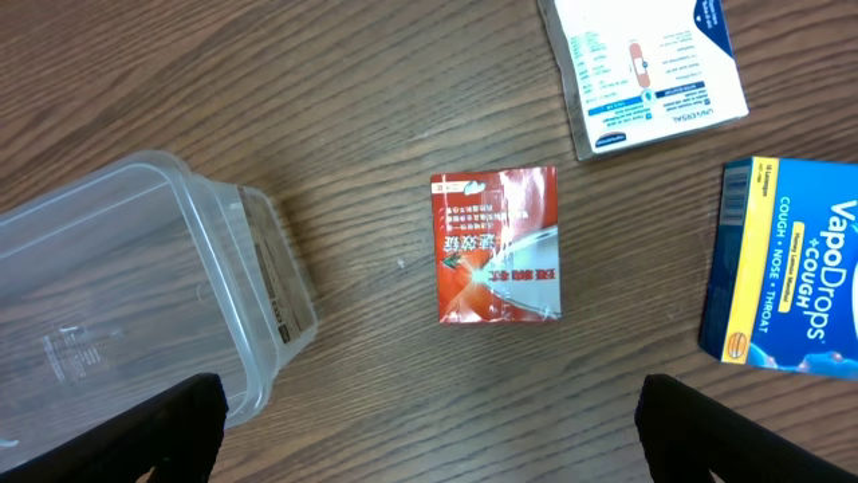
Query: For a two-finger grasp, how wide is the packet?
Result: 6.9 centimeters
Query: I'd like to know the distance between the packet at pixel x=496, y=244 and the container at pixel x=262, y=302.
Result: 12.9 centimeters
